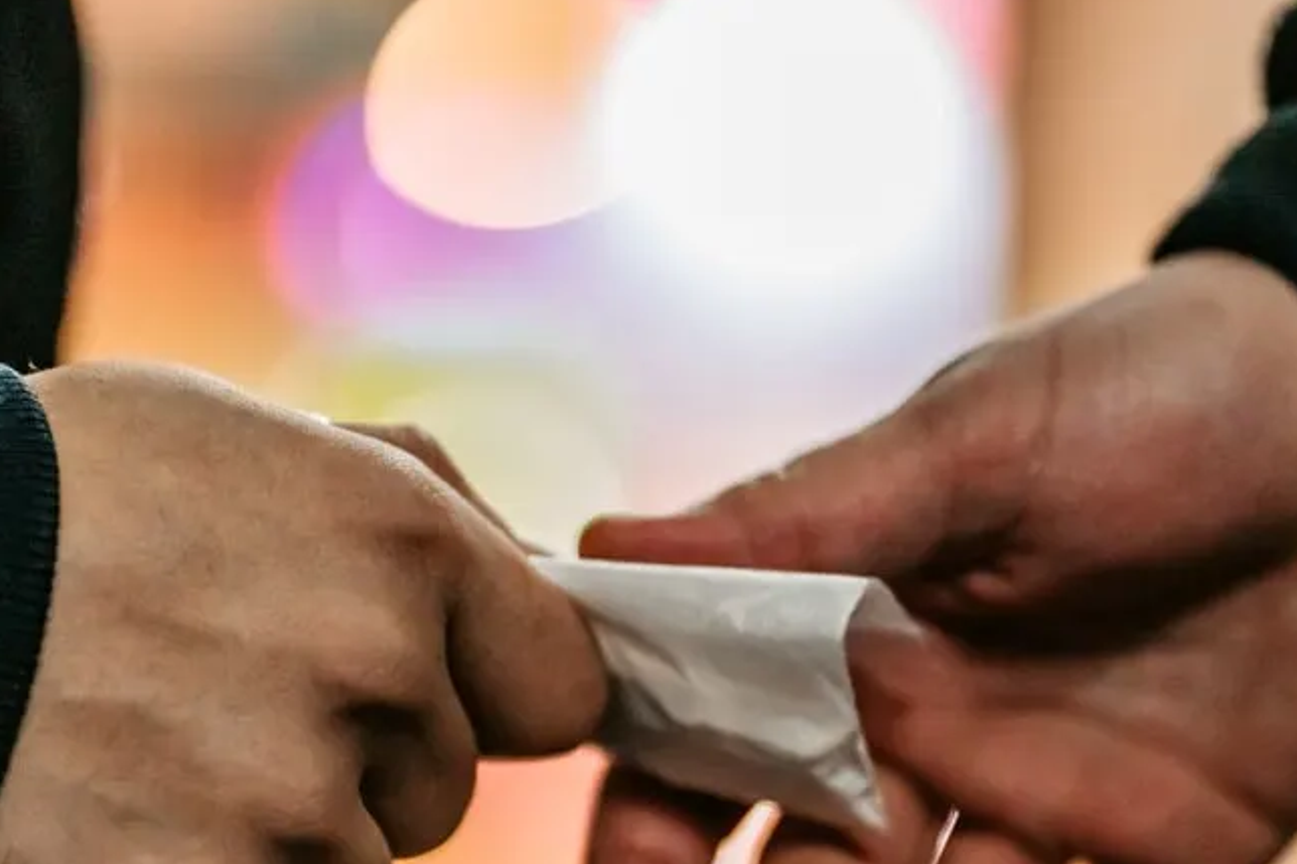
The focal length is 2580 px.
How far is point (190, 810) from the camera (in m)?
0.348
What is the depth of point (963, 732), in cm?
45.8
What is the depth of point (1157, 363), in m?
0.439
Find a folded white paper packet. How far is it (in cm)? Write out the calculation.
Pixel: (738, 679)
Edges: (540, 566), (879, 788)
Apparent size = sqrt((879 - 540)^2 + (788 - 566)^2) = 405 px
Actual size: about 6.2 cm
Distance from the camera = focal length * actual size / apparent size = 2580 * 6.2 / 405 = 39.5 cm
